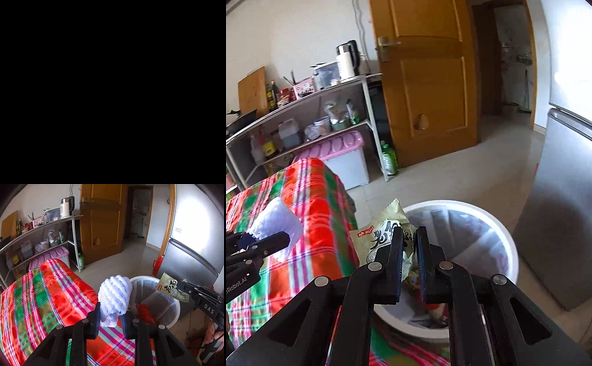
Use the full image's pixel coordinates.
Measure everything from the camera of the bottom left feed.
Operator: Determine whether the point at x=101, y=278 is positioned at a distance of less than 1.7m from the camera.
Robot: yes
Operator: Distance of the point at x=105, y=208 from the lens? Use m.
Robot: 0.855m
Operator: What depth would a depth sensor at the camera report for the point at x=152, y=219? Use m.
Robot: 1.652m
